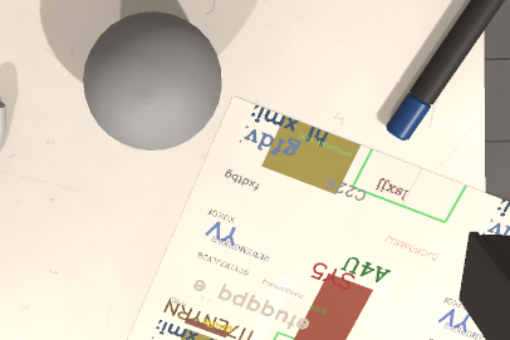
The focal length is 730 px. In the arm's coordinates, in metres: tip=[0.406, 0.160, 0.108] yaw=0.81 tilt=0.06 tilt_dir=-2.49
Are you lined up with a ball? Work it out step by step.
Ball: at (152, 80)
Spot straight below the gripper: (180, 110)
Offset right in the picture ≈ -0.007 m
Offset up in the picture ≈ 0.009 m
Picture right, in the arm's axes = (cos(yaw), sin(yaw)) = (cos(0.81), sin(0.81)) = (0.689, 0.724)
Picture up, in the arm's axes = (-sin(yaw), cos(yaw)) = (-0.724, 0.689)
Move = offset right * picture right + offset up * picture up = -0.007 * (0.689, 0.724) + 0.009 * (-0.724, 0.689) = (-0.011, 0.001) m
Target = tip + move = (0.406, 0.160) + (-0.011, 0.001) = (0.395, 0.161) m
Distance to move = sqrt((-0.011)^2 + 0.001^2) = 0.011 m
Lined up (within 0.02 m)? 0.011 < 0.02, so yes
